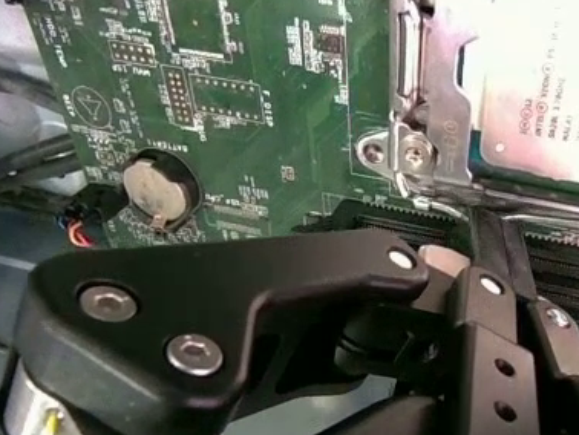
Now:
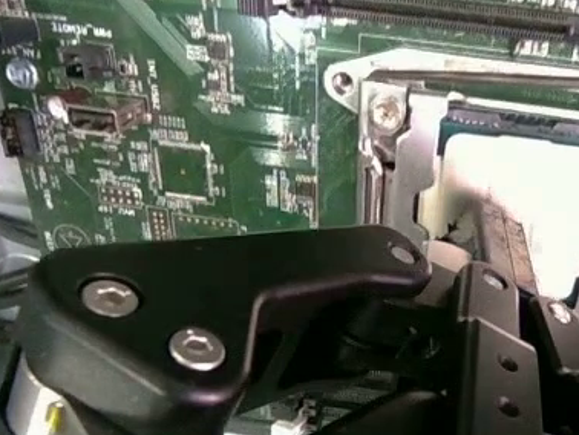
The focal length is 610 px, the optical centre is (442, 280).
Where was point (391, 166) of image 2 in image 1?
[430, 10]
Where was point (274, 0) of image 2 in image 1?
out of view
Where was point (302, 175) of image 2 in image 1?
[328, 25]
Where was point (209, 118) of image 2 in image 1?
out of view
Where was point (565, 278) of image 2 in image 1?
out of view
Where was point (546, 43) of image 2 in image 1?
out of view
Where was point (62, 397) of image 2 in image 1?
on the gripper
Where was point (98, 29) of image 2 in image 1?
out of view
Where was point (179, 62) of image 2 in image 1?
out of view
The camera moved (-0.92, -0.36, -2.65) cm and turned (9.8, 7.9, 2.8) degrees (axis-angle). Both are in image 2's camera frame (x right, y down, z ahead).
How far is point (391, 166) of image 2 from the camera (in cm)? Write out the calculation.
Match in image 1: (430, 10)
Lens distortion: small
Corrected for the turn = (430, 10) rotated by (-9.8, -7.9, -2.8) degrees = (338, 127)
Shift in x = 338 − 391 = -53 px
Pixels from centre = 338 − 442 = -104 px
Depth = (focal length × move right − pixels from centre × move ahead) / shift = (610 × (-0.92) − (-104) × (-2.65)) / (-53) = (-561.2 − 275.6) / (-53) = -836.8 / (-53) = 15.8 cm
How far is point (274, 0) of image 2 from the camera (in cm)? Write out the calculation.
Match in image 1: out of view, so can't triangulate
Estimated depth ≈ 14.5 cm
